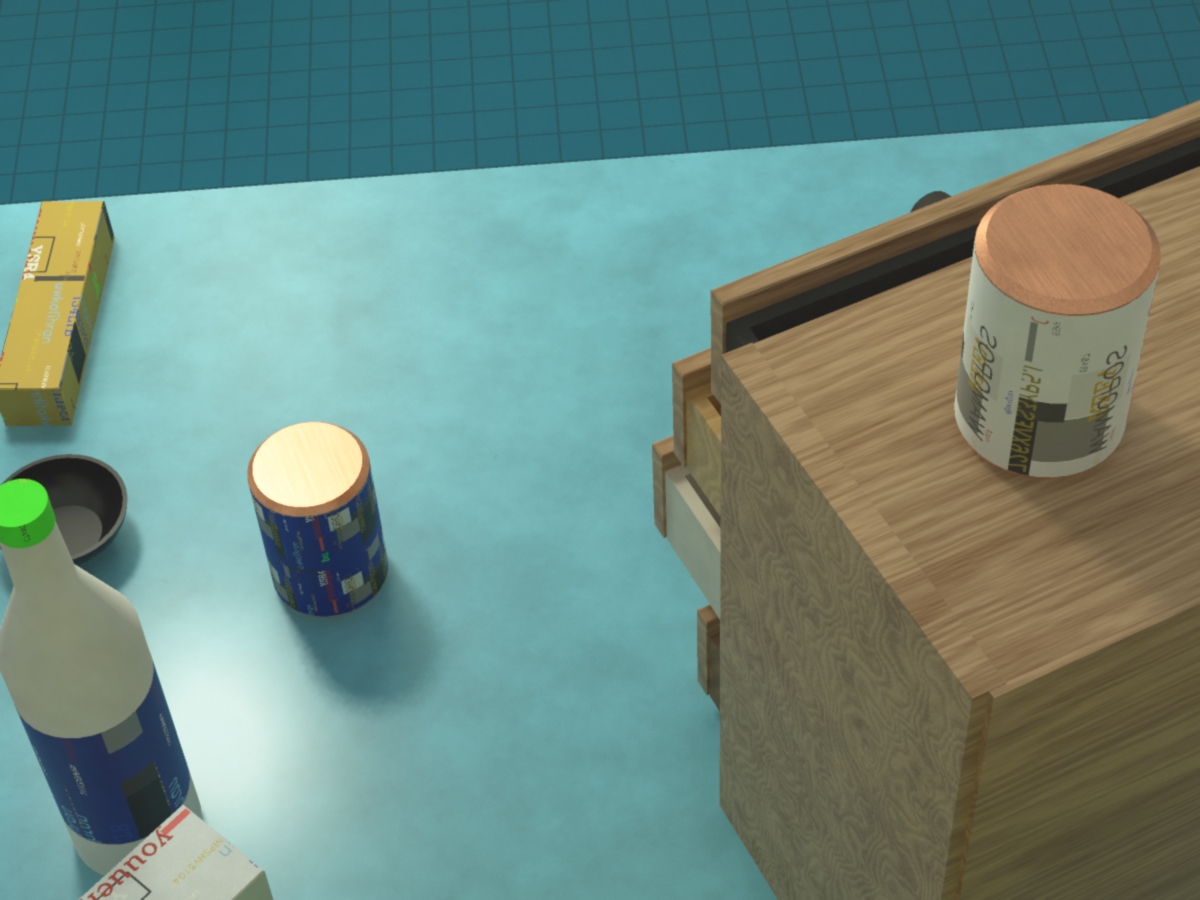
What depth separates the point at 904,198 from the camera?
1.64m

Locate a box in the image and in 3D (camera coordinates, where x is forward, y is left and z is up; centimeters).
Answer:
(55, 314), at (154.8, 37.3, 9.3)

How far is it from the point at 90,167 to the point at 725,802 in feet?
5.06

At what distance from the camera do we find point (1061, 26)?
2691 mm

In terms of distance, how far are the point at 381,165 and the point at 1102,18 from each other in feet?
2.88

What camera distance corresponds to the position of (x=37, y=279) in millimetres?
1570

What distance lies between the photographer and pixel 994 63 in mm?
2653

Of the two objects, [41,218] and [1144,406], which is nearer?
[1144,406]

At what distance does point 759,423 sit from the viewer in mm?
1011

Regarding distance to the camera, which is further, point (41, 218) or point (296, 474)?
point (41, 218)

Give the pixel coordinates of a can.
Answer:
[1054,329]

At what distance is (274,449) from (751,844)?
0.37m

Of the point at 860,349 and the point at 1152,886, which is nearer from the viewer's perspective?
the point at 860,349

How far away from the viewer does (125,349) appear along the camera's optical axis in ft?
5.17

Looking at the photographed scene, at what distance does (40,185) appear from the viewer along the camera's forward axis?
2.58 m

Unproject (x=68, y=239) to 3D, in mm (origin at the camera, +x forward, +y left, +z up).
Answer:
(1595, 375, 149)

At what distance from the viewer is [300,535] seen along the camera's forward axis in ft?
4.44

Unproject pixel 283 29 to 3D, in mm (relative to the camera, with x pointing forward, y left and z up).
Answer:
(2743, 385, 511)

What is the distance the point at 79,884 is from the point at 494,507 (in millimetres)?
357
